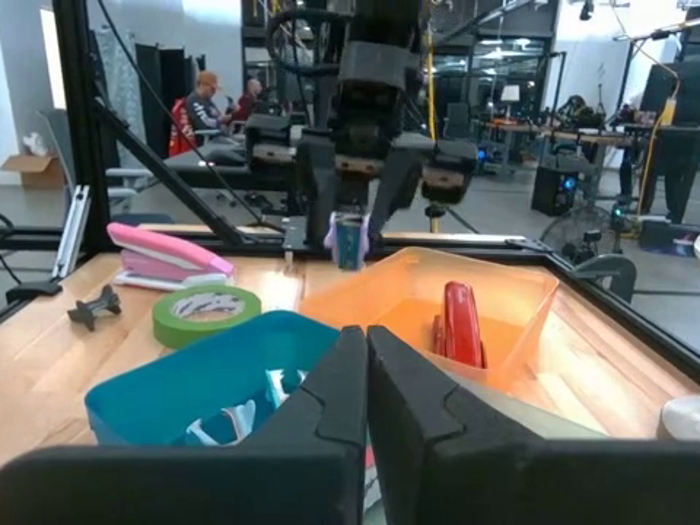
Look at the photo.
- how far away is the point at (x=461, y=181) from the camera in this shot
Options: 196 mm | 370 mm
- 370 mm
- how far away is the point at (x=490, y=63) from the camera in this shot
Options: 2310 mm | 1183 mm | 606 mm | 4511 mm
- 4511 mm
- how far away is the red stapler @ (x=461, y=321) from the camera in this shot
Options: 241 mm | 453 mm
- 453 mm
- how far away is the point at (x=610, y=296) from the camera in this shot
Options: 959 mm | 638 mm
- 638 mm
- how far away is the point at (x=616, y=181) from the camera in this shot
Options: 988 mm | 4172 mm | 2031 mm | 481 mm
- 4172 mm
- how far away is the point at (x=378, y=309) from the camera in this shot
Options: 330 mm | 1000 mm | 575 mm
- 575 mm
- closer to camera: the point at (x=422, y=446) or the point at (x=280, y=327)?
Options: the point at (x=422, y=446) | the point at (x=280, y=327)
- the point at (x=422, y=446)
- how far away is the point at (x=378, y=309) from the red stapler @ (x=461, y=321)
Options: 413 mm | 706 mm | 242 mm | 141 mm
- 141 mm
